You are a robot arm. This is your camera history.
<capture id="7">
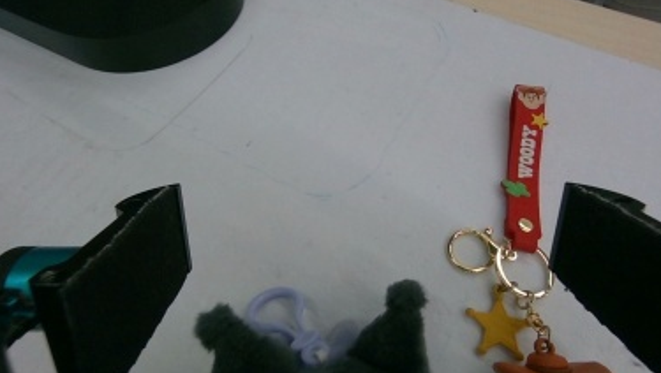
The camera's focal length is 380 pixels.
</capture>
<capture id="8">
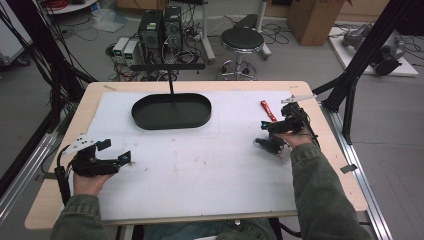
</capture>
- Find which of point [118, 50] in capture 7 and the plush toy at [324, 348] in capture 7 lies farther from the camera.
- Point [118, 50] in capture 7, by depth.
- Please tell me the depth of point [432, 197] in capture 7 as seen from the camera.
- Estimated at 21.0 centimeters.
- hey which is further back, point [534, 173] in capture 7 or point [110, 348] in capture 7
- That would be point [534, 173] in capture 7.
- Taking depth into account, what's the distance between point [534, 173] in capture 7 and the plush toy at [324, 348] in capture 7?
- Around 14.6 centimeters, point to point.
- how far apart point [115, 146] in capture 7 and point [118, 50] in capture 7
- About 6.9 centimeters apart.
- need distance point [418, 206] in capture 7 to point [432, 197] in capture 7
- Somewhere around 1.0 centimeters.
